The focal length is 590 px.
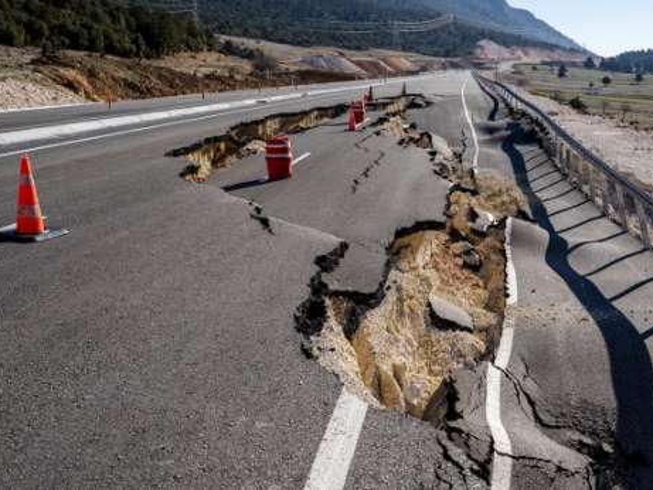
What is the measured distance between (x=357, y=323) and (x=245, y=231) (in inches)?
88.2

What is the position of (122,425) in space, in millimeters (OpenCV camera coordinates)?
(-1076, 956, 3185)

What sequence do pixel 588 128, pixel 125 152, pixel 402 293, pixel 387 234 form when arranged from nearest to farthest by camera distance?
1. pixel 402 293
2. pixel 387 234
3. pixel 125 152
4. pixel 588 128

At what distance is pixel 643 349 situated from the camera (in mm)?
5314

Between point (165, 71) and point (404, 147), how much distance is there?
23681mm

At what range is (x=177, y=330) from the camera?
14.2 ft

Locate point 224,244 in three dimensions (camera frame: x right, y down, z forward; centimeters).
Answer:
(-109, -1, 640)

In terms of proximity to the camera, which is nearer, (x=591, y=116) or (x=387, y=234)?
(x=387, y=234)

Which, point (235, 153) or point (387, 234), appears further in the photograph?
point (235, 153)

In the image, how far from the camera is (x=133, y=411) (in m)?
3.32

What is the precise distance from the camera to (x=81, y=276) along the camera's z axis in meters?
5.25

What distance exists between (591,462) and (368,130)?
15.0 m

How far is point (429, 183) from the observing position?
1114 centimetres

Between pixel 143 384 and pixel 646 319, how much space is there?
5039 millimetres

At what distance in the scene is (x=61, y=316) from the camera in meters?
4.45

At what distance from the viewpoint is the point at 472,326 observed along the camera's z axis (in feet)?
20.6

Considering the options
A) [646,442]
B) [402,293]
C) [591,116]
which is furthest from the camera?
[591,116]

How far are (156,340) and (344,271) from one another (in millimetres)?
2393

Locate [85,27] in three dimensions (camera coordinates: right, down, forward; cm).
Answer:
(-1403, -1270, 3528)

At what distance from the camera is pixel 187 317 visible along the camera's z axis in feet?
14.9

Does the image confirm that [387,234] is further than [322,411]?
Yes

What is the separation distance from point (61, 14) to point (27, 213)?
109 feet

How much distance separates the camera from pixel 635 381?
4.76 meters
